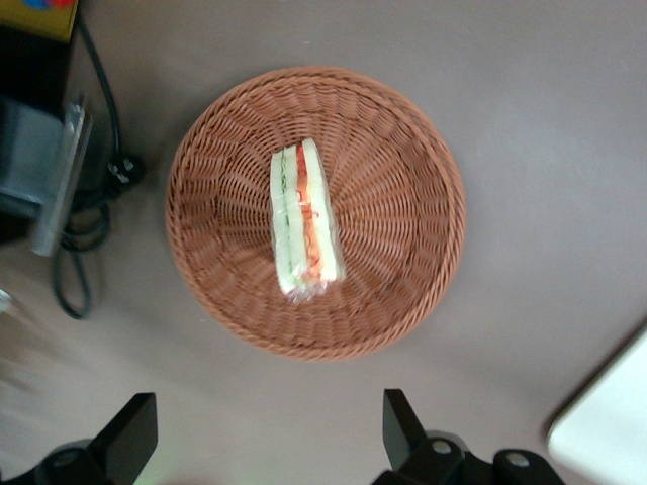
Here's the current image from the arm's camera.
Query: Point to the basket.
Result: [404, 152]
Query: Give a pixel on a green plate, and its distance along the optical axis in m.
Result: Not in the image
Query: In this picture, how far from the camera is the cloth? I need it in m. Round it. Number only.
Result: Not in this picture
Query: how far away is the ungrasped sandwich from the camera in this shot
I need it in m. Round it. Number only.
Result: 0.33
